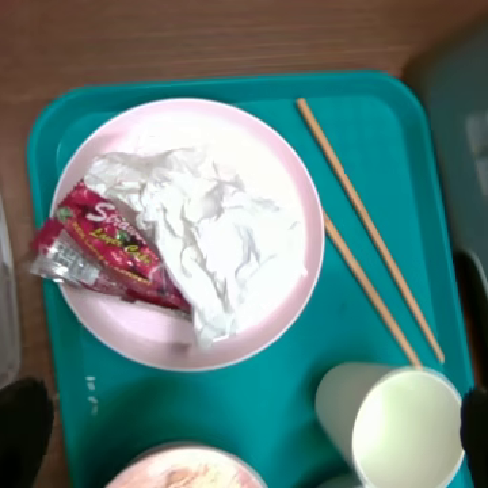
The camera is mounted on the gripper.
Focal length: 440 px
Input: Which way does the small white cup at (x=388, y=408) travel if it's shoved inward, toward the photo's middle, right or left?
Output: left
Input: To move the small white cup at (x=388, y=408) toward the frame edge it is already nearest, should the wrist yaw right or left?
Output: left
